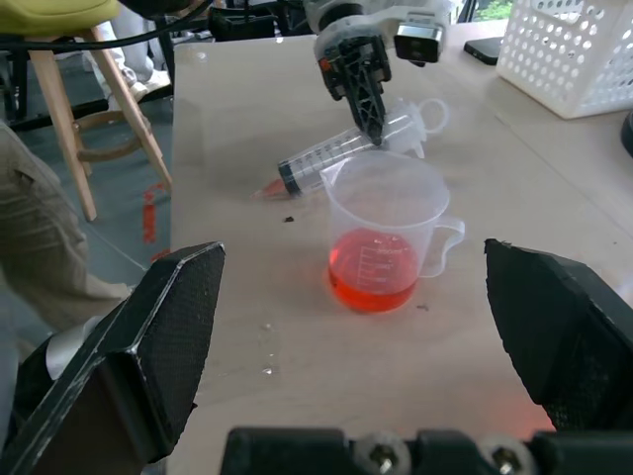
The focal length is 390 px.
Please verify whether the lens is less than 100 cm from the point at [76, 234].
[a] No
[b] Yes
b
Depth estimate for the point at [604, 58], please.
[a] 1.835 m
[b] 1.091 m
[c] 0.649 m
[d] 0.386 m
d
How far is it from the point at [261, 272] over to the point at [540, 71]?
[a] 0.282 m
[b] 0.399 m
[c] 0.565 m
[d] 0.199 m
b
